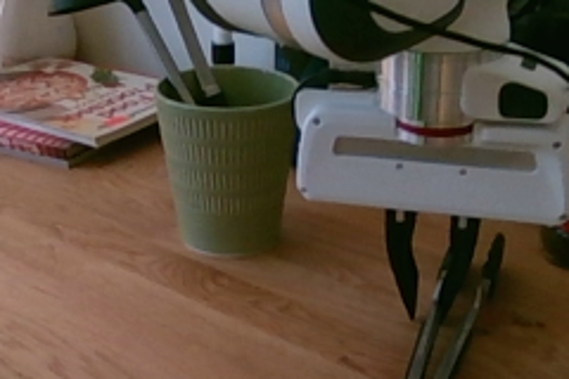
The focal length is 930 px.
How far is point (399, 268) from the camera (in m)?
0.706
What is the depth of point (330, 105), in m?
0.655
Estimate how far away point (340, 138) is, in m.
0.664
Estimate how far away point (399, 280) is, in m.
0.711
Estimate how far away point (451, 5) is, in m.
0.539
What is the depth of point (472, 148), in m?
0.635
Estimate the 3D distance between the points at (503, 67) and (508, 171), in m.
0.071
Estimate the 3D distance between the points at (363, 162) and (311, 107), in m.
0.054
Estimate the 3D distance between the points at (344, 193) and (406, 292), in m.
0.093
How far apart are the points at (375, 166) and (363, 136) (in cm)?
2.3
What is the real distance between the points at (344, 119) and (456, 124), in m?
0.079
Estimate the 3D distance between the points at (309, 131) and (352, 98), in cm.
3.8
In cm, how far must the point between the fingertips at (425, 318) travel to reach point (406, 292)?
3.2
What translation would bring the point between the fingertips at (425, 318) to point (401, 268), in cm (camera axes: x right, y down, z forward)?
-2.2, -3.8, -2.7
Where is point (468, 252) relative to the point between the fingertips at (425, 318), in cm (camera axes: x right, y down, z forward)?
2.2, -4.8, -5.3
